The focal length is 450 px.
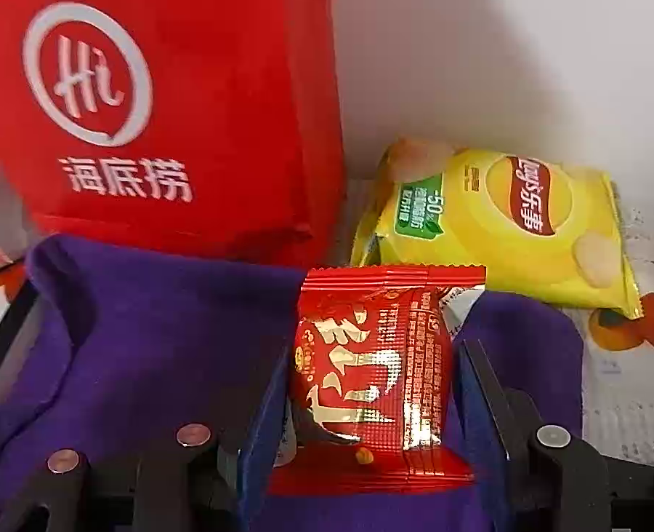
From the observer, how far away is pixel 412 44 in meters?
0.273

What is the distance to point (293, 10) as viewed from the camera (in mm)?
156

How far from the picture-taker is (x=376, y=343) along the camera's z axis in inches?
4.15

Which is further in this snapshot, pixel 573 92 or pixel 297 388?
pixel 573 92

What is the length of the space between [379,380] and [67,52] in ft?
0.668

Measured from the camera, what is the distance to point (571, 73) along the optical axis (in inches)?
10.30

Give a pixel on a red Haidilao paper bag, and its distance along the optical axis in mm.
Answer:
(147, 47), 167 mm

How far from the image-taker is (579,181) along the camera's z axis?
269mm

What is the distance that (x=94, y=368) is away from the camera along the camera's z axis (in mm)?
255

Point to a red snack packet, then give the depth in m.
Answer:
(376,382), 0.100 m

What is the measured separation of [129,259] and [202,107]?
0.422 feet

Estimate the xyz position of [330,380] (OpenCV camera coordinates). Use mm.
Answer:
(0, 27, 104)

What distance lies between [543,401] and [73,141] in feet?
0.945

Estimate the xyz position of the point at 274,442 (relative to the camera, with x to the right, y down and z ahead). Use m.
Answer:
(-0.012, 0.039, 0.094)

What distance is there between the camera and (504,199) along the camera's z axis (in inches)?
10.22

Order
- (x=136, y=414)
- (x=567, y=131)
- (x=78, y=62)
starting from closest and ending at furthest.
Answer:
(x=78, y=62), (x=136, y=414), (x=567, y=131)

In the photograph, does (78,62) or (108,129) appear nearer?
(78,62)

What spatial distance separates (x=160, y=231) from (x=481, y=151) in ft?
0.708

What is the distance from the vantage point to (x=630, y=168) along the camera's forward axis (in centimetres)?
30.3
